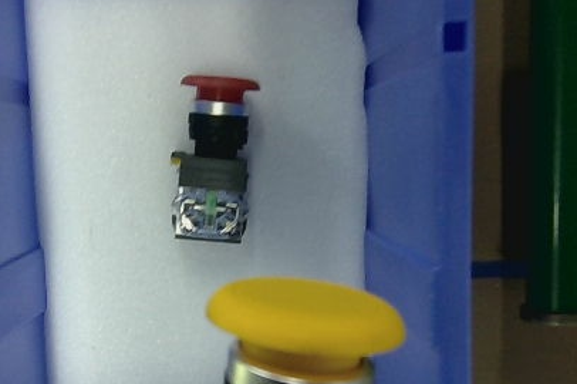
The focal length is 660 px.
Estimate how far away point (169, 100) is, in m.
0.341
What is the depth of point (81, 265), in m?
0.347
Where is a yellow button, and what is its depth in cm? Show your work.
Position in the image: (309, 324)
Endpoints: (208, 312), (404, 339)
Apparent size = √((404 − 208)² + (339 − 312)²) = 198 px
Real size ≈ 4.6 cm
Distance from the camera = focal length × real size ÷ apparent size = 660 × 4.6 ÷ 198 = 15.3 cm
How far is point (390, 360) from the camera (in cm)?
30.0
